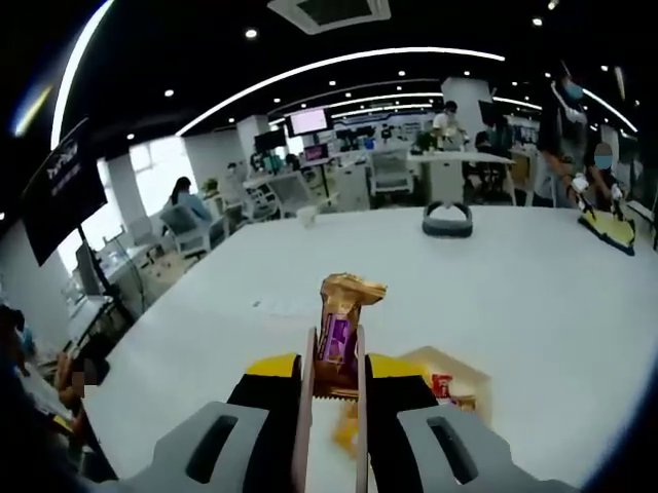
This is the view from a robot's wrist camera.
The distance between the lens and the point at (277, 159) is 3.59 m.
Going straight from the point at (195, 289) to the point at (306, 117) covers 2.59 m.
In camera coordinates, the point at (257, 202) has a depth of 2.33 m.
